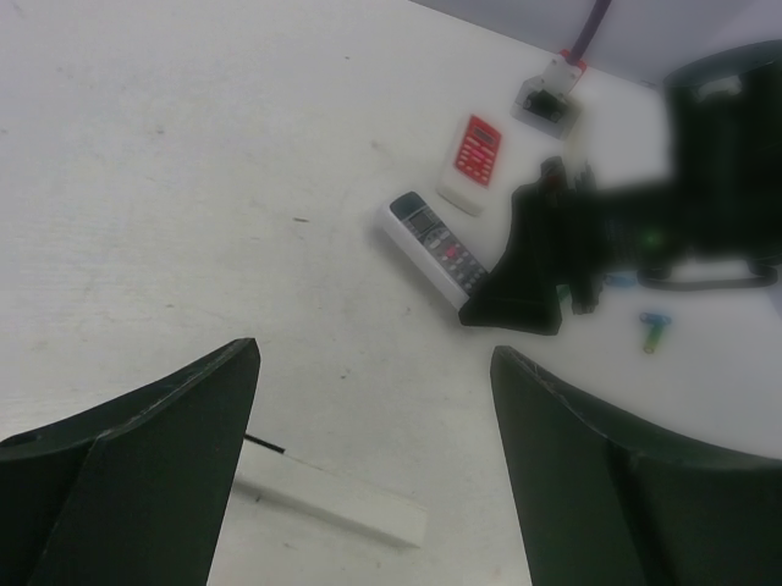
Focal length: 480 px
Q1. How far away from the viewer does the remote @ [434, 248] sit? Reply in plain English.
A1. Depth: 378 millimetres.

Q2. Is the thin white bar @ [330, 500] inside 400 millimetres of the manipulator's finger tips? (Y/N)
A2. Y

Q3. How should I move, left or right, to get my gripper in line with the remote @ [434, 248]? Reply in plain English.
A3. Right for the remote @ [434, 248].

